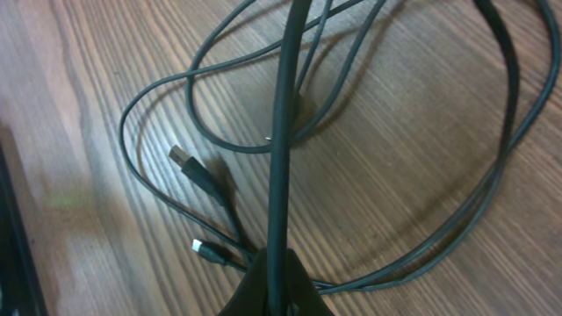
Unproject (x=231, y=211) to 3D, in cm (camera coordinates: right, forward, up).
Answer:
(-3.0, 18.4, -3.5)

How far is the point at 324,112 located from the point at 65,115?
24.1 centimetres

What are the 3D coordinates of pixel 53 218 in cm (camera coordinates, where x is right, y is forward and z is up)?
(-19.5, 24.3, -5.3)

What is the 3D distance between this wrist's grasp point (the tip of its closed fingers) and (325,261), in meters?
0.073

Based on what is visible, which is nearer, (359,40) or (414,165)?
(414,165)

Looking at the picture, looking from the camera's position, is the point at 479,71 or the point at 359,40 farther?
the point at 359,40

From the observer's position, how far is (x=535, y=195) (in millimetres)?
130

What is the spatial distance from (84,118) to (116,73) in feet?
0.161

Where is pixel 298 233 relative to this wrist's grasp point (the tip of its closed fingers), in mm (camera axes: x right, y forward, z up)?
(12, 72, -9)

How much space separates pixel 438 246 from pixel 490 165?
4.7 cm

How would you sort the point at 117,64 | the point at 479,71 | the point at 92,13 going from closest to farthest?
1. the point at 479,71
2. the point at 117,64
3. the point at 92,13

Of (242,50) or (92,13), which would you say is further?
(92,13)

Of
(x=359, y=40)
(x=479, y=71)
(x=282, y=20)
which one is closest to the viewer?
(x=479, y=71)

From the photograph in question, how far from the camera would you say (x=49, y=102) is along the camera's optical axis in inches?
10.65

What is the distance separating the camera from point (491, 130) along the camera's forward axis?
0.140m

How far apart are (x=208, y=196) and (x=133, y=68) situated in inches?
5.24

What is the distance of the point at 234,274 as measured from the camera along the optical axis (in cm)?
17.6

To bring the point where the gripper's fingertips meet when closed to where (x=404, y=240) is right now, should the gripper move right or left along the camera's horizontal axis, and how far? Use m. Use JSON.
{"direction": "right", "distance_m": 0.065}

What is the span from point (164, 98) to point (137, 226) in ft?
0.321

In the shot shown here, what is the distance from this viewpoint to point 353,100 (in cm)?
16.7

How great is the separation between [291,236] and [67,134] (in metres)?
0.226

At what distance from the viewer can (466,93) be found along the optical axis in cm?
14.7

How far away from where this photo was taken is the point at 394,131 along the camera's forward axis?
157 mm

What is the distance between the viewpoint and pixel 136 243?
20.7 centimetres

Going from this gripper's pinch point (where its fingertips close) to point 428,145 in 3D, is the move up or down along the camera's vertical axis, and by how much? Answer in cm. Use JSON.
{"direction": "up", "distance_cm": 4.1}

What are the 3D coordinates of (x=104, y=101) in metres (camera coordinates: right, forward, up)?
(-0.149, 0.243, 0.048)

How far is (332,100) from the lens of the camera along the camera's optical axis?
6.72 inches
